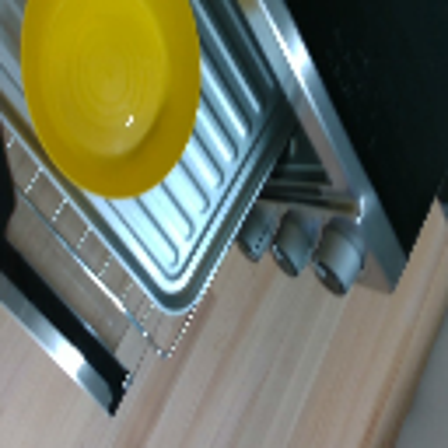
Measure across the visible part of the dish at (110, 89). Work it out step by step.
Actual size ≈ 11.9 cm
Edges: (26, 99), (197, 99)
Apparent size = 197 - 26 = 171 px
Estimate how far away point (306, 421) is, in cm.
55.6
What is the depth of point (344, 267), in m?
0.326
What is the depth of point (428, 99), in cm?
33.3
